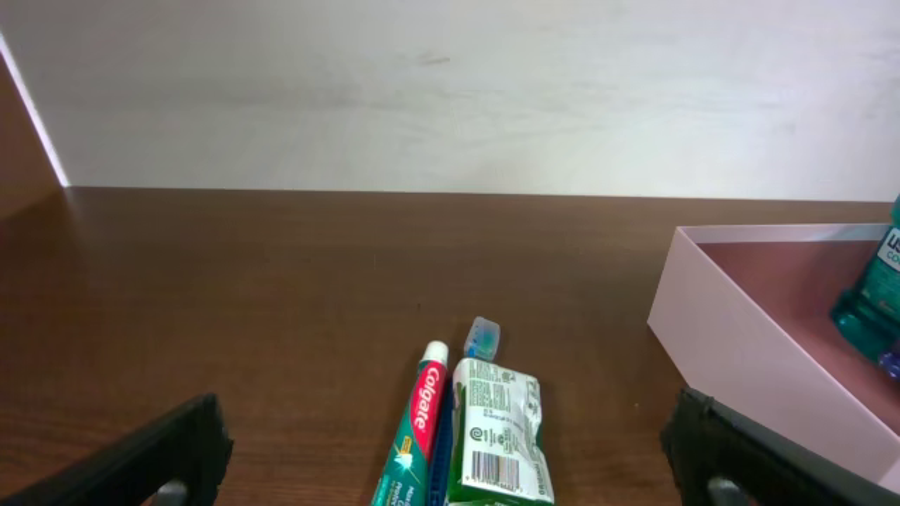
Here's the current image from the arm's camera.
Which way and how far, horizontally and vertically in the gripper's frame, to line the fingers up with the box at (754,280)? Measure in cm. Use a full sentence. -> The gripper should go 24.6 cm to the right and 10.9 cm down.
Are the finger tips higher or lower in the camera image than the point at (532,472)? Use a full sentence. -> In the camera image, the finger tips appear higher than the point at (532,472).
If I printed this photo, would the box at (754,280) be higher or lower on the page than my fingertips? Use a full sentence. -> The box at (754,280) is higher in the photo.
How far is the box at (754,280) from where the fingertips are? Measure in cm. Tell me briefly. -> I estimate 36.8 cm.
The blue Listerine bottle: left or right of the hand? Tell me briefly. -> The answer is right.
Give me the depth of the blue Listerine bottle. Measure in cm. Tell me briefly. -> The depth is 34.9 cm.
